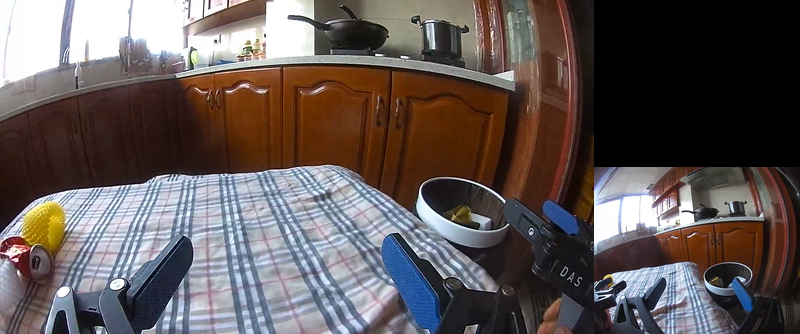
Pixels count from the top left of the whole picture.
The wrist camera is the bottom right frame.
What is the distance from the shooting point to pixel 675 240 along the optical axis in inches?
43.01

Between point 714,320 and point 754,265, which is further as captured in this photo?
point 754,265

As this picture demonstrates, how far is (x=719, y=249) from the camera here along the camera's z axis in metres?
0.757

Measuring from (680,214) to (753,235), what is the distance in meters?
1.240

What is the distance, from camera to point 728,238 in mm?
671

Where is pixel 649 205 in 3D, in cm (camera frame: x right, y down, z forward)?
(-151.7, -150.8, 171.4)

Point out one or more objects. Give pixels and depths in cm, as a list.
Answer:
- bin (717,290): 22.9 cm
- cloth (681,279): 33.1 cm

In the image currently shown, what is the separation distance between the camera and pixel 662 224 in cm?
208.6

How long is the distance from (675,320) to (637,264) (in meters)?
1.589

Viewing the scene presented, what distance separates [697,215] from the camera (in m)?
0.985

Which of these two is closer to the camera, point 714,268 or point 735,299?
point 735,299

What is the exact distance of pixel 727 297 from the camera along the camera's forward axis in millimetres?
216

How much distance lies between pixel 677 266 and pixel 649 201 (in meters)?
2.481

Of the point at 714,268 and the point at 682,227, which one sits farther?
the point at 682,227

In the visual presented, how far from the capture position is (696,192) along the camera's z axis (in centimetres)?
110.9

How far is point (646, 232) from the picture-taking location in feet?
5.264

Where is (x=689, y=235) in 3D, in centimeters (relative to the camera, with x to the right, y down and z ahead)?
(-10.3, -22.6, 91.2)

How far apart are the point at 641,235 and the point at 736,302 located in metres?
2.095
